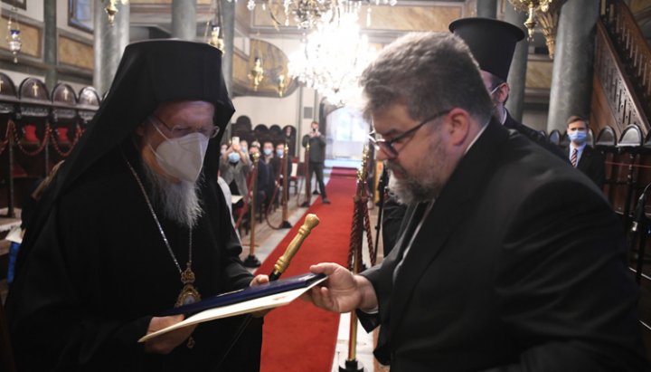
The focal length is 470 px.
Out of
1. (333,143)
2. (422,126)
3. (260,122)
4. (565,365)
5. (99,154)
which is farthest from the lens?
(333,143)

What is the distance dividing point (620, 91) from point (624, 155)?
1469 millimetres

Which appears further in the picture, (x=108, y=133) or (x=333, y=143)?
(x=333, y=143)

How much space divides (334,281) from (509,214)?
75 centimetres

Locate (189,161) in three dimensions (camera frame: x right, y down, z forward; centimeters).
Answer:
(-55, -10, 192)

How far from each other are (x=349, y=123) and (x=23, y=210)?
24.7 m

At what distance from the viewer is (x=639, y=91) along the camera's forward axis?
809 centimetres

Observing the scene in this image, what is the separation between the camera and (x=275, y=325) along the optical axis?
467cm

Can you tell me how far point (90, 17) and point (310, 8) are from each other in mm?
9848

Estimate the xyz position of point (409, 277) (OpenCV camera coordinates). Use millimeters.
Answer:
(227, 247, 1281)

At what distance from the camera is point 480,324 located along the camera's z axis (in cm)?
114

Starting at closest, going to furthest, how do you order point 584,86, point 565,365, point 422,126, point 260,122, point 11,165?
point 565,365
point 422,126
point 11,165
point 584,86
point 260,122

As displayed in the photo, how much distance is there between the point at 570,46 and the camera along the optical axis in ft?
24.5

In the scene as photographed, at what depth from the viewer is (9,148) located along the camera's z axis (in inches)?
247

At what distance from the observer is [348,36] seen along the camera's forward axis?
968 centimetres

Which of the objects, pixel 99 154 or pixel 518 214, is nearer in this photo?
pixel 518 214

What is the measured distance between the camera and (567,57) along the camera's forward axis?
7.48m

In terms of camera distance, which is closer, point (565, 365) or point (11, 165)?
point (565, 365)

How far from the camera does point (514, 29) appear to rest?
114 inches

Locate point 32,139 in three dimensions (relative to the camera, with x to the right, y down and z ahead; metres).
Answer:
(-5.02, -0.79, 8.09)

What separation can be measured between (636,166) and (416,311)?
597 centimetres

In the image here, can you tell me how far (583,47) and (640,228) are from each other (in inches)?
188

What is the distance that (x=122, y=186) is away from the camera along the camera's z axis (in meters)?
1.89
